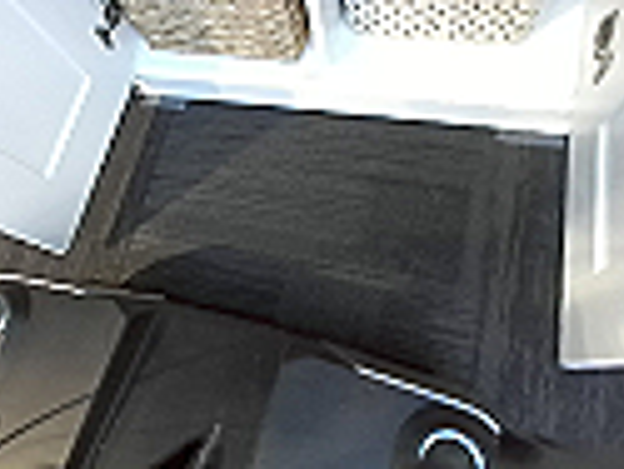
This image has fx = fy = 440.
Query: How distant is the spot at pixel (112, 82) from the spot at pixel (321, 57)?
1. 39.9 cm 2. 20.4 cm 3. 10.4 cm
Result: 1
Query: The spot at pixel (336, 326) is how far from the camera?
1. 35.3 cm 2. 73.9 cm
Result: 2
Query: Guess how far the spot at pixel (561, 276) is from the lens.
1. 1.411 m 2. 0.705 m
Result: 2
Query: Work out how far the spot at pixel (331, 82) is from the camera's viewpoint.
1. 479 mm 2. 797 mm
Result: 2
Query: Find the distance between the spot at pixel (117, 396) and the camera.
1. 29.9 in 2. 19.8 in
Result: 2
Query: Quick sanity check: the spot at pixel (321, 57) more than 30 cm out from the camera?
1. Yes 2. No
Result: 1
